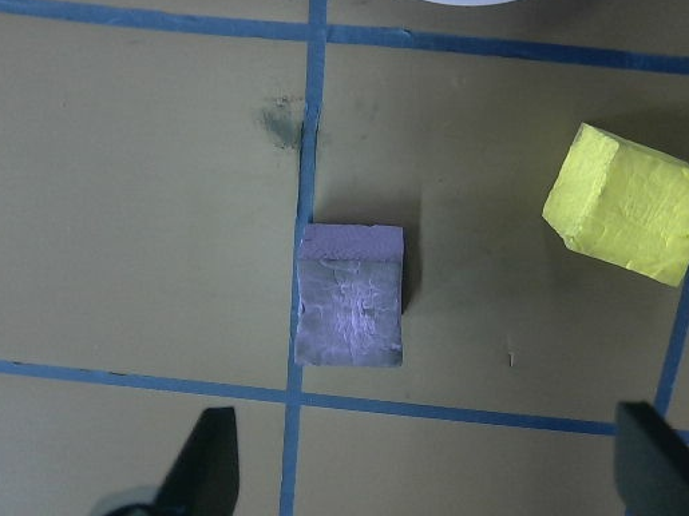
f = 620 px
[INFO] gripper opening for the purple block at 351,294: 0.054 m
[INFO] length (the purple block at 351,294): 0.081 m
[INFO] the purple block at 351,294 camera range: 0.328 m
[INFO] the yellow block at 634,203 camera range: 0.308 m
